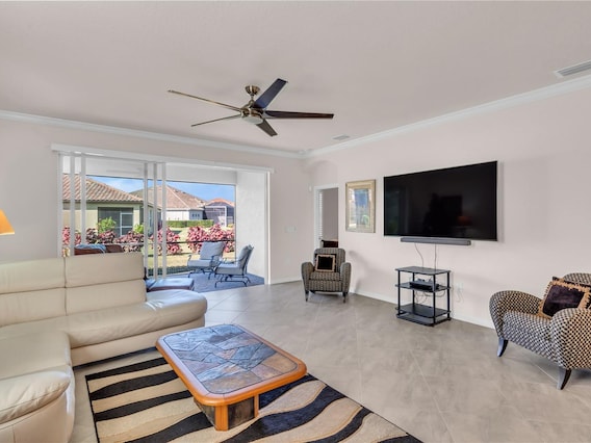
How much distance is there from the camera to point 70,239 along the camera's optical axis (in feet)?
15.4

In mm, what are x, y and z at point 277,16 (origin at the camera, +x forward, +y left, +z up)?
(2197, 123, 1402)

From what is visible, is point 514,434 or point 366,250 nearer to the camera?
point 514,434

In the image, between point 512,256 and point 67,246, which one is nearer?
point 512,256

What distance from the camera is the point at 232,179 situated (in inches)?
341

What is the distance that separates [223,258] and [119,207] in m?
3.85

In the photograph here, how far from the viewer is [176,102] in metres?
3.82

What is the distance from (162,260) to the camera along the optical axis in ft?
18.0

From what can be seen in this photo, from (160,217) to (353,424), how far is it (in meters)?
4.51

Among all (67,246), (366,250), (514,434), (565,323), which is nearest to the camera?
(514,434)

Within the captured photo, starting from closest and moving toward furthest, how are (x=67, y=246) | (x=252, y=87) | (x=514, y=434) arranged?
(x=514, y=434) → (x=252, y=87) → (x=67, y=246)

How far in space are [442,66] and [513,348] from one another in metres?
2.90

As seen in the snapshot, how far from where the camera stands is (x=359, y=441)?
197 centimetres

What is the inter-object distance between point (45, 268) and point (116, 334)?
1.03m

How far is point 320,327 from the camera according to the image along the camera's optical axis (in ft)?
13.3

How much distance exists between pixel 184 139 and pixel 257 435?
4707mm

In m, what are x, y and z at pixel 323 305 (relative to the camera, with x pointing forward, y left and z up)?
(5.07, -0.44, -1.32)

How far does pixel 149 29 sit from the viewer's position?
2356mm

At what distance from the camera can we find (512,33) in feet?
7.87

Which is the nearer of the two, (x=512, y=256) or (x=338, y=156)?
(x=512, y=256)

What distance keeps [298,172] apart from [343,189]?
1.29 metres

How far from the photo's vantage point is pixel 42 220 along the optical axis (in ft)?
14.6

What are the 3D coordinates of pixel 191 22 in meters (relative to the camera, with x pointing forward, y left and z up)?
(2.27, 0.73, 1.40)
